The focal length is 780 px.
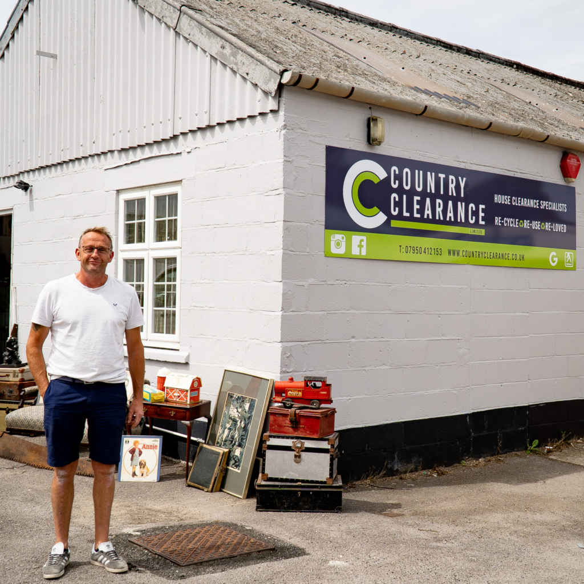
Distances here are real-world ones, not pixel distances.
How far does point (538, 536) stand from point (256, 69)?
4487 millimetres

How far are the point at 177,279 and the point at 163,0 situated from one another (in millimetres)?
2910

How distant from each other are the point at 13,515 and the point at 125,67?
16.7 feet

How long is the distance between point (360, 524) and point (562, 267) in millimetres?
4715

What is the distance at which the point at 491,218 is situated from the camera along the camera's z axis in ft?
27.3

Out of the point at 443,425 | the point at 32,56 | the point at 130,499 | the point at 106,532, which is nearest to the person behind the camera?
the point at 106,532

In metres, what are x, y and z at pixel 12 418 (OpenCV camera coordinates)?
(-3.00, 1.37, 8.38)

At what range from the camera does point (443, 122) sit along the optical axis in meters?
7.92

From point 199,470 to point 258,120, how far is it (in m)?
3.19

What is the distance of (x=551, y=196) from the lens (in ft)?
29.6

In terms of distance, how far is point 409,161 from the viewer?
7.60 meters

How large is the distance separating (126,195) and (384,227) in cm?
304

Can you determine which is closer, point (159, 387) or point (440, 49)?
point (159, 387)

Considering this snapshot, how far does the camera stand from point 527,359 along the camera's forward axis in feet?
28.8

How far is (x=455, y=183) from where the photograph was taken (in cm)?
798

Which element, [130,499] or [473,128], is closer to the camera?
[130,499]

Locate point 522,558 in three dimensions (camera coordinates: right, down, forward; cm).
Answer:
(152, 176, 515)

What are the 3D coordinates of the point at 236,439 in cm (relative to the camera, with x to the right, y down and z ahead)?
(-50, 132, 697)

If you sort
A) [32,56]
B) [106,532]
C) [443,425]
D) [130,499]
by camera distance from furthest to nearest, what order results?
1. [32,56]
2. [443,425]
3. [130,499]
4. [106,532]

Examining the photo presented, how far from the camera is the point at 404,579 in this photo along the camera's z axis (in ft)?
15.4

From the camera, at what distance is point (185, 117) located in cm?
786

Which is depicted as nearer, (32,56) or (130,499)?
(130,499)

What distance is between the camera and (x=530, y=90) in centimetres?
1147
